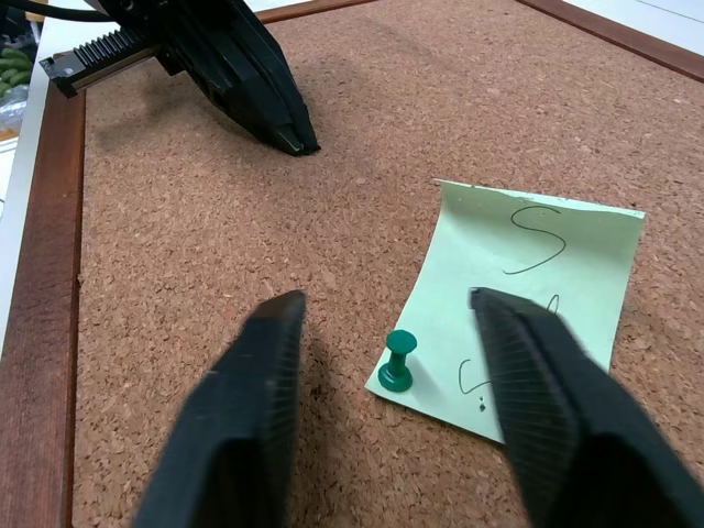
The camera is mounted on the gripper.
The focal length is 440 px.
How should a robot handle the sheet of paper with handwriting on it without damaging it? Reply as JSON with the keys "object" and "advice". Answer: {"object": "paper note", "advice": "Remove whatever is holding it down first, then pinch it lightly by an edge and lift slowly so it doesn't tear or crease."}
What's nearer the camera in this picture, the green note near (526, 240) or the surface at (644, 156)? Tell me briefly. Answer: Looks like the green note near (526, 240).
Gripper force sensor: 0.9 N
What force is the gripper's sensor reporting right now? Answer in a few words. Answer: 0.9 N
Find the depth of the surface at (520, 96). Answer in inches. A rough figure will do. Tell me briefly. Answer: Its depth is about 7 inches.
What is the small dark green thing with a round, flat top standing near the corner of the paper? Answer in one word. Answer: Pushpin
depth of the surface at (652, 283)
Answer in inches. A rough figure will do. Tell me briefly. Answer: Roughly 5 inches from the viewpoint.
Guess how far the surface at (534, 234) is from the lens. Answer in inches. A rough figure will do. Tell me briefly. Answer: It's about 4 inches away.
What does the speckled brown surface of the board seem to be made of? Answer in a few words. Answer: Cork
